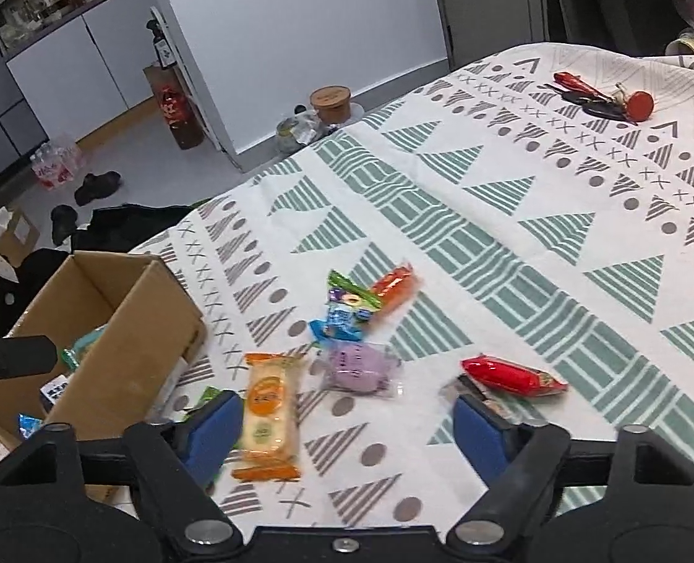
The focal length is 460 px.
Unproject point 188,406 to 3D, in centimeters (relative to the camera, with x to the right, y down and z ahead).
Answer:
(-13.7, 10.8, 37.4)

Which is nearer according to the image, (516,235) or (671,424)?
(671,424)

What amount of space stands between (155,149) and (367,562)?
2193 millimetres

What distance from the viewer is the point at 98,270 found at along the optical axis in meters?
0.435

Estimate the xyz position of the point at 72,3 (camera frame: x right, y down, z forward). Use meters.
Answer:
(-1.509, -1.537, 1.860)

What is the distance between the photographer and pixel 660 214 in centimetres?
36.0

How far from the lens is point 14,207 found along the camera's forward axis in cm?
163.8

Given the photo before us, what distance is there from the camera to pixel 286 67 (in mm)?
1432

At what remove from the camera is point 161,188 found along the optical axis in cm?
167.5

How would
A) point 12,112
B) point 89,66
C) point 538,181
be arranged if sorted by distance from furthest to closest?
point 12,112 → point 89,66 → point 538,181

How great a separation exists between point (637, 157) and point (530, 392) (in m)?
0.323

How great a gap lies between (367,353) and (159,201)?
4.952 feet

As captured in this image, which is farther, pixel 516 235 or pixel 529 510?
pixel 516 235

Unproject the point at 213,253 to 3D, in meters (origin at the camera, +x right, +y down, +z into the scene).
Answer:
(-0.153, -0.033, 0.516)

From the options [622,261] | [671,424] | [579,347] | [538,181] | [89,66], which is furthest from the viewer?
[89,66]

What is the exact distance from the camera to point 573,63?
0.576 metres

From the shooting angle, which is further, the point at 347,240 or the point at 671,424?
the point at 347,240

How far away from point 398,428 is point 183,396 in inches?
7.82

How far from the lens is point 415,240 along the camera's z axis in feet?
1.438

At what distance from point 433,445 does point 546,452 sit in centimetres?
22.2

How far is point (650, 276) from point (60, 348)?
1.867 ft

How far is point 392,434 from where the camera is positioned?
29.9 cm

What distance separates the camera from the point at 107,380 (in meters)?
0.318
